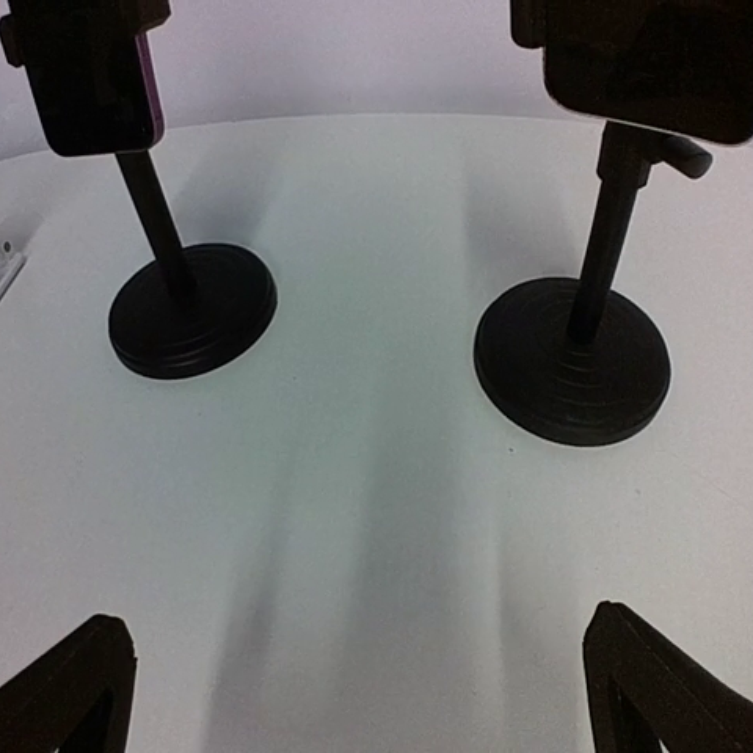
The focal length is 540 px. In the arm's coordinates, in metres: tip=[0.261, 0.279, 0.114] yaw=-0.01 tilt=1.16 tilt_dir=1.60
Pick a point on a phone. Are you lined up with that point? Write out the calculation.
Phone: pixel (680, 66)
Where the gripper would land if lowered straight down: (385, 705)
Error right in the image ≈ 0.102 m
Error up in the image ≈ 0.124 m
Image right, in the arm's axes = (cos(yaw), sin(yaw)) = (cos(-0.01), sin(-0.01)) = (1.000, -0.010)
Image up, in the arm's axes = (-sin(yaw), cos(yaw)) = (0.010, 1.000)
Move = error right · image right + error up · image up = 0.102 · (1.000, -0.010) + 0.124 · (0.010, 1.000) = (0.103, 0.123) m
New position = tip + move = (0.261, 0.279) + (0.103, 0.123) = (0.364, 0.402) m
Length of the move = √(0.103² + 0.123²) = 0.160 m
Lined up (within 0.02 m)? 0.160 ≥ 0.02, so no
